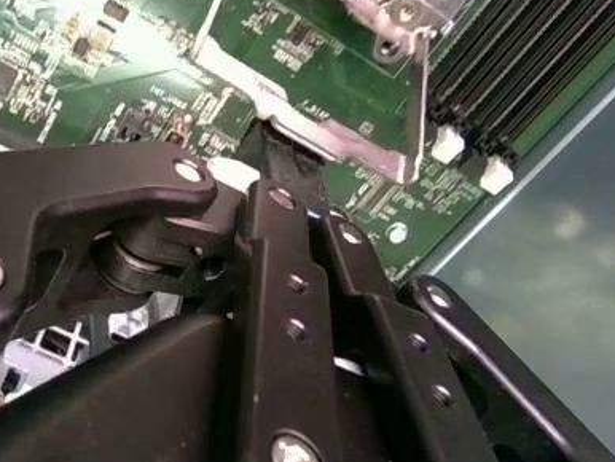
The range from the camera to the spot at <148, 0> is 18.2 centimetres.
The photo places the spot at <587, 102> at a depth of 21.1 centimetres.
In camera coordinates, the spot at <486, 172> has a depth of 20.8 centimetres.
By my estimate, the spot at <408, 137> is 20.5 centimetres from the camera.
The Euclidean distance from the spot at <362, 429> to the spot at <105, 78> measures 15.0 centimetres.
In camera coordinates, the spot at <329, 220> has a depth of 13.2 centimetres.
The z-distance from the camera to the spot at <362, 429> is 8.6 centimetres.
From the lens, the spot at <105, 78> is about 19.4 centimetres away.
